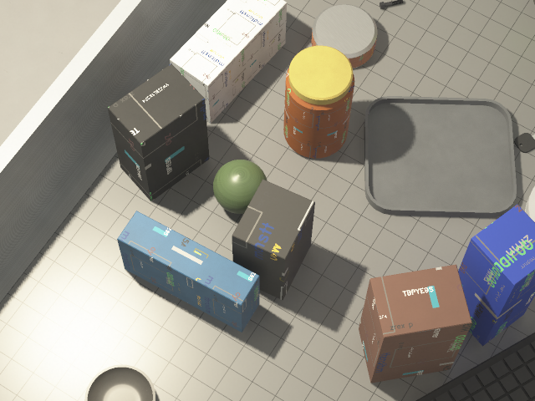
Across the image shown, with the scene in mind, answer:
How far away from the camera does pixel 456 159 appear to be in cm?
150.4

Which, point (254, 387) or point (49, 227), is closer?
point (254, 387)

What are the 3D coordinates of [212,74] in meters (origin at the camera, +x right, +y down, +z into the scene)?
(-0.067, -0.153, 1.449)

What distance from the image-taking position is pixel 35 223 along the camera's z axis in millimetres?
1455

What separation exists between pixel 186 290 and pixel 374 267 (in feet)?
0.765

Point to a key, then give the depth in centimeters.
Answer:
(525,142), 151.6 centimeters

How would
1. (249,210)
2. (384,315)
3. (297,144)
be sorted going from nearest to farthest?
(384,315) < (249,210) < (297,144)

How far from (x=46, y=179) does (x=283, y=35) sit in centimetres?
37.0

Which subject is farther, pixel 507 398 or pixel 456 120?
pixel 456 120

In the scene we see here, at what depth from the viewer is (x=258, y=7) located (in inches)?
58.79

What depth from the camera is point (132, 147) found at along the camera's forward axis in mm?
1383

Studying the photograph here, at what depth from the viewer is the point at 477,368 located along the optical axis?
1.373 meters

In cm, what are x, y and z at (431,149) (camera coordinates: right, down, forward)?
(20.8, -6.5, 151.0)

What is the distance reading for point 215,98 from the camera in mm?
1489

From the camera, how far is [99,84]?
141.7cm

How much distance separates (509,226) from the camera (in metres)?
1.255

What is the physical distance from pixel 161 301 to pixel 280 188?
0.681 feet

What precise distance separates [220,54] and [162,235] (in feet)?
0.818
